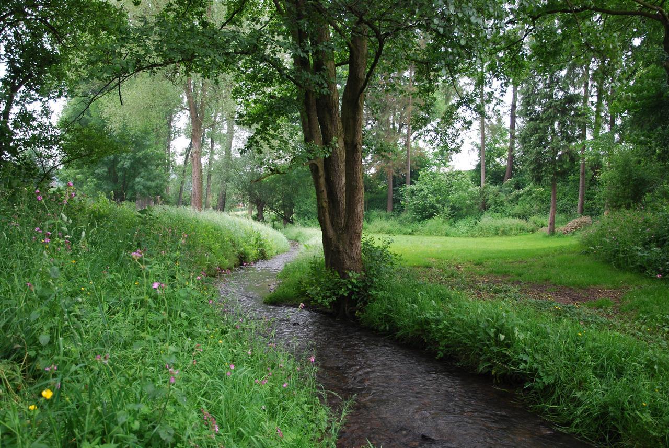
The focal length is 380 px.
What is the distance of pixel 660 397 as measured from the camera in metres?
3.44

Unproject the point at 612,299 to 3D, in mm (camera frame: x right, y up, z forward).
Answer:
(5214, -1420, 7094)

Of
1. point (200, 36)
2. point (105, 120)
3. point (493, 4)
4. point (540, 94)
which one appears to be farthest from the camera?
point (105, 120)

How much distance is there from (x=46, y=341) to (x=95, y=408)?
1.44 ft

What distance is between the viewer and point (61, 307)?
244cm

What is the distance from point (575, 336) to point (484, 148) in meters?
25.5

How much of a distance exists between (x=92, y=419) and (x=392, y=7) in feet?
18.1

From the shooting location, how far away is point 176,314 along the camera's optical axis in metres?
3.52

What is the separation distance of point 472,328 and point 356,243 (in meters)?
3.07

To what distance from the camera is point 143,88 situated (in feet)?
66.9

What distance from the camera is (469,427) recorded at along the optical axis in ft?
12.3

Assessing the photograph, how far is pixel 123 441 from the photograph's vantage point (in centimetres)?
177

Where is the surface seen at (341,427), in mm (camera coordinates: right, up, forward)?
(67, -1937, 3607)

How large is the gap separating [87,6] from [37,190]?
17.9 feet

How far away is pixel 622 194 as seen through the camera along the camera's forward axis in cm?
1476

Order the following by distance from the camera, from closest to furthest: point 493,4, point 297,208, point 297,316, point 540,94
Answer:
point 493,4
point 297,316
point 540,94
point 297,208

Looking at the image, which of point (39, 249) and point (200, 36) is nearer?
point (39, 249)

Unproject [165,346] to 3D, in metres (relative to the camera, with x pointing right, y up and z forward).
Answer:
(-0.99, -0.72, 2.23)

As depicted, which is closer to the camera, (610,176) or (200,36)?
(200,36)

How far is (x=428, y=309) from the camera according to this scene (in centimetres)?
610

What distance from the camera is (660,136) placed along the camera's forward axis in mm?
9719

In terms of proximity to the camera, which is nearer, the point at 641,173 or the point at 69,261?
the point at 69,261

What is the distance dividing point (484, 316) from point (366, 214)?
26579 millimetres
